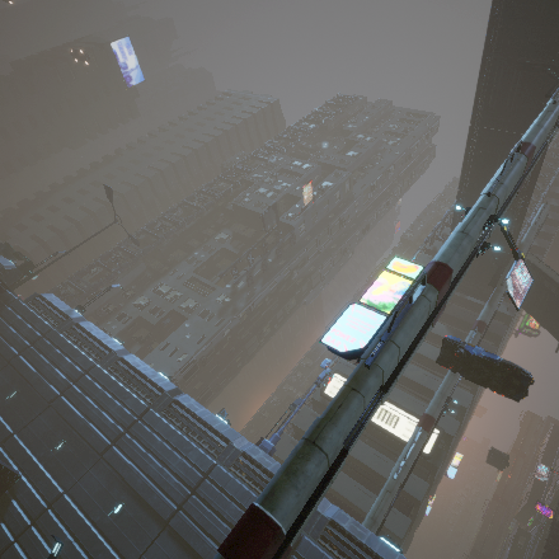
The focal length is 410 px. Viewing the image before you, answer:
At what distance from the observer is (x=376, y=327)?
12.5m

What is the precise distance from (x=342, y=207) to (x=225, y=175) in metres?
21.3

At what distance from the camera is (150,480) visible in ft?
74.4

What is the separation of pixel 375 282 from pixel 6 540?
23076 mm

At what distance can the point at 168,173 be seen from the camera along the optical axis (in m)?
80.1

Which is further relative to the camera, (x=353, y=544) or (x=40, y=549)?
(x=40, y=549)

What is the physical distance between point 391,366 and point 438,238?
3907 cm

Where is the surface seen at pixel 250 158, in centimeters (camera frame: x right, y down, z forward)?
(-488, -2149, 7282)

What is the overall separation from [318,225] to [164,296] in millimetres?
23742

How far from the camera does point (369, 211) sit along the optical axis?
70.1 metres

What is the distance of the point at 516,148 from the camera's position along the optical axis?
15821 mm

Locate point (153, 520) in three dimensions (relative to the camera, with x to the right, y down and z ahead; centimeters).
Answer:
(-645, 1241, 2119)

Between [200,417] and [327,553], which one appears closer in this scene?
[327,553]

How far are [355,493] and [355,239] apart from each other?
44929mm

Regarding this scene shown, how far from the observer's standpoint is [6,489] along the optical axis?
76.6 ft

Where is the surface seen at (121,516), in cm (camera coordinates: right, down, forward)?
(-821, 1240, 2161)

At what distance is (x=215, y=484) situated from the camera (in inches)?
863

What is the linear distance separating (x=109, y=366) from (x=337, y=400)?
23.4 meters

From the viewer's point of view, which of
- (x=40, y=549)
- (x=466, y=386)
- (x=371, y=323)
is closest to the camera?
(x=371, y=323)

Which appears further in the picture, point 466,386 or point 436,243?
point 436,243

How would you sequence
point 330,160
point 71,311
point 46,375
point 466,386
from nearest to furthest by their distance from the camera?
point 46,375 → point 71,311 → point 466,386 → point 330,160

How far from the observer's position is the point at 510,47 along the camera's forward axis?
26453mm

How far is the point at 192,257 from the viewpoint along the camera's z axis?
5893 cm
